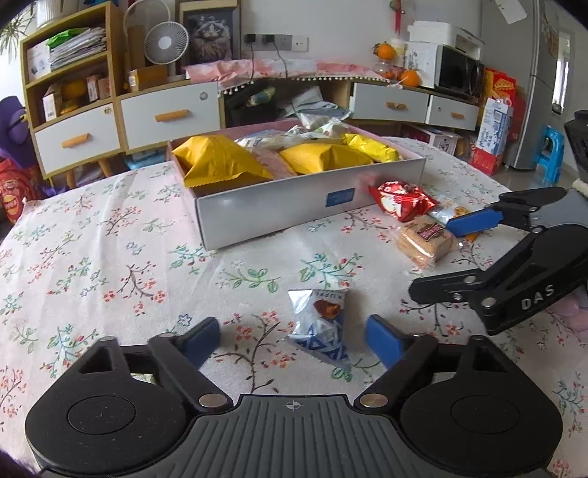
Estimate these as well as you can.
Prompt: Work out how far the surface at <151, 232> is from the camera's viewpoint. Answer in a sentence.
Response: The surface at <151, 232> lies at roughly 23.7 cm from the camera.

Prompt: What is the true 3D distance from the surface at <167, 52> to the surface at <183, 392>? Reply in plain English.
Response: Straight-line distance, the surface at <167, 52> to the surface at <183, 392>: 116.2 cm.

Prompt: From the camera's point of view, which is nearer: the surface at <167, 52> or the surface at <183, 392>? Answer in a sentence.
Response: Out of the surface at <167, 52> and the surface at <183, 392>, closest to the camera is the surface at <183, 392>.

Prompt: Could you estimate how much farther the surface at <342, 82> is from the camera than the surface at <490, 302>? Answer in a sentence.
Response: Relative to the surface at <490, 302>, the surface at <342, 82> is further back by 91.2 cm.

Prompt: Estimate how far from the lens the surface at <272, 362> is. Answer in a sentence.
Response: In this image, the depth of the surface at <272, 362> is roughly 14.4 cm.

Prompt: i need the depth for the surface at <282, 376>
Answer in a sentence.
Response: The surface at <282, 376> is at a depth of 13.7 cm.

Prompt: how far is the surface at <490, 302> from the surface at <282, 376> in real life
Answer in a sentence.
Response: The surface at <282, 376> and the surface at <490, 302> sit about 11.5 cm from each other.

